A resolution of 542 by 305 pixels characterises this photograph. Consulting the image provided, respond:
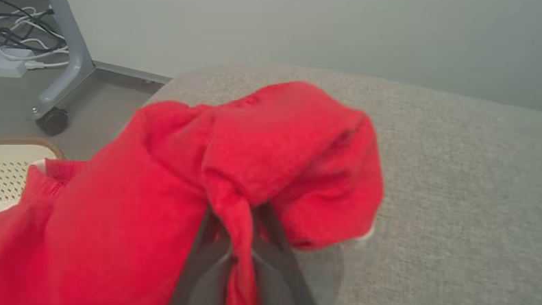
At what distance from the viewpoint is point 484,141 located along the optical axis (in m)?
0.224

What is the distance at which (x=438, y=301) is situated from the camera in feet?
0.480

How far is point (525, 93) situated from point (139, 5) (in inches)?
25.51

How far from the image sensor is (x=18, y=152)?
20.21 inches

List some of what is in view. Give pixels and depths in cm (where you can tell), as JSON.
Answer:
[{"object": "wheeled grey frame leg", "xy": [77, 66], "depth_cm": 75.6}, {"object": "garment", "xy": [115, 242]}]

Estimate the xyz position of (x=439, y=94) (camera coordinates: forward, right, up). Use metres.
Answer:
(0.262, 0.126, 0.043)

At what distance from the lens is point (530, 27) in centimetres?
45.0

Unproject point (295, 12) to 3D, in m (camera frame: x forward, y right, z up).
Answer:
(0.533, 0.038, 0.215)

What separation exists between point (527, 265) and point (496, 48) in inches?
16.58

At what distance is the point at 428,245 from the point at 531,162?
0.101 m

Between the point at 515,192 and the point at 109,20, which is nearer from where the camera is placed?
the point at 515,192

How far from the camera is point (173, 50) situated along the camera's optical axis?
0.662 metres

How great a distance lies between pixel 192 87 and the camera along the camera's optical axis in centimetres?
27.1

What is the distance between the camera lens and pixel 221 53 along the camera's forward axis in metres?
0.629

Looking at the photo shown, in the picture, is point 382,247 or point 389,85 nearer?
point 382,247

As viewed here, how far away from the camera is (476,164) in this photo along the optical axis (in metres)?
0.207

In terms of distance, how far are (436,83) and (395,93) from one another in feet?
1.095
